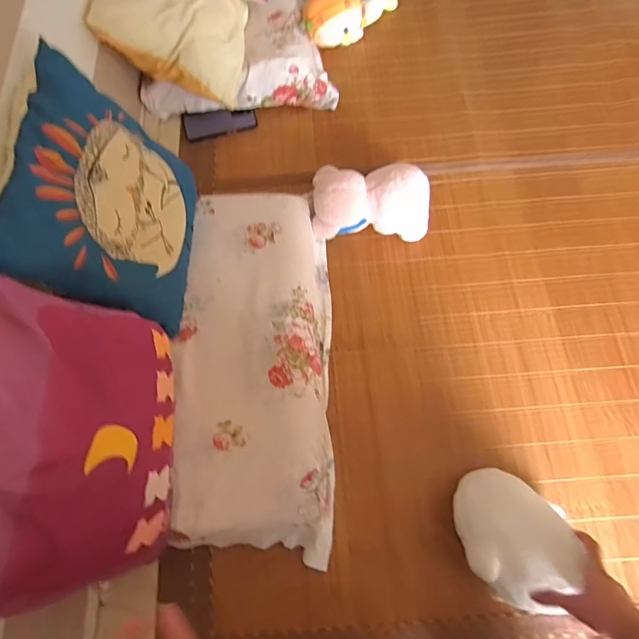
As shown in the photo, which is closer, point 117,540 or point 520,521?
point 117,540

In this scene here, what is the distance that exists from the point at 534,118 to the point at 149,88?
0.87 metres

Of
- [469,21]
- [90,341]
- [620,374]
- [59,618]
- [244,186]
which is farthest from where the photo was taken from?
[469,21]

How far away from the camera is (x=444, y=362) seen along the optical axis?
85.4cm

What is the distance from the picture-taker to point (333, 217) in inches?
33.94

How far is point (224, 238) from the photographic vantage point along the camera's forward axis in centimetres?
83.5

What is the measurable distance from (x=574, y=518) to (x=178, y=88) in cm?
111.5

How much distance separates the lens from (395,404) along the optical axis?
82.4cm

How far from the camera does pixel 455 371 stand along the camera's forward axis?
85.2 cm

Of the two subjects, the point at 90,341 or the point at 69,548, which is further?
the point at 90,341

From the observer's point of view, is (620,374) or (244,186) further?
(244,186)

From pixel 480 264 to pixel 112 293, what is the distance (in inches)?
26.31

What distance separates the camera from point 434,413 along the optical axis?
0.82 metres

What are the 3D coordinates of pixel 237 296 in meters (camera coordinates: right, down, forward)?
(-0.146, -0.043, 0.808)

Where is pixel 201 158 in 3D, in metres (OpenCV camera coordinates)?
(-0.262, -0.358, 0.976)

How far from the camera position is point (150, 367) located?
63.0 cm

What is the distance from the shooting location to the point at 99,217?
583mm

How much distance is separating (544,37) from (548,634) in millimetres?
1231

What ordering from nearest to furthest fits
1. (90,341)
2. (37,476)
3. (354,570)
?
(37,476), (90,341), (354,570)

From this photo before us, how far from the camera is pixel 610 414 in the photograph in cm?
82.5

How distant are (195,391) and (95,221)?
31.4 centimetres

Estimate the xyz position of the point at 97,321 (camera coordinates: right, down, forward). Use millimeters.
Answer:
(-281, 1, 570)

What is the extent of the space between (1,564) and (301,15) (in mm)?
1142
